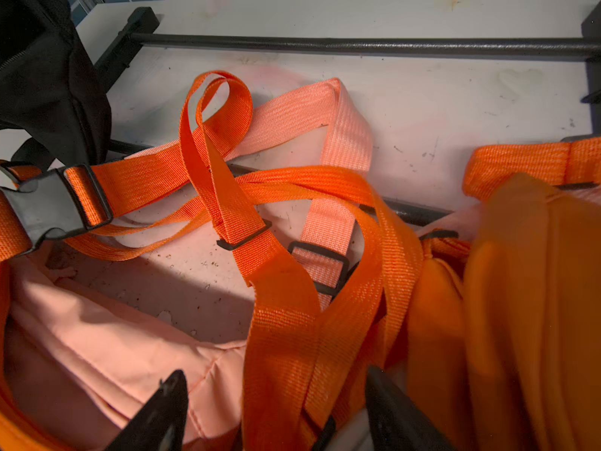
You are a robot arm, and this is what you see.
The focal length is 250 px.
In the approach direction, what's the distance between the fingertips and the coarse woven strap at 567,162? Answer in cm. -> 10.1 cm forward.
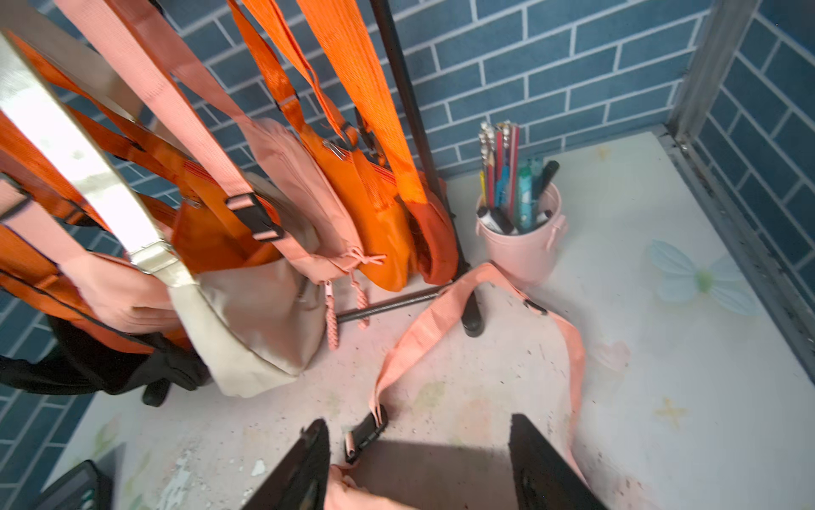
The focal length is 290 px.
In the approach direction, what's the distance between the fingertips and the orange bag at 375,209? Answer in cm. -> 22.7 cm forward.
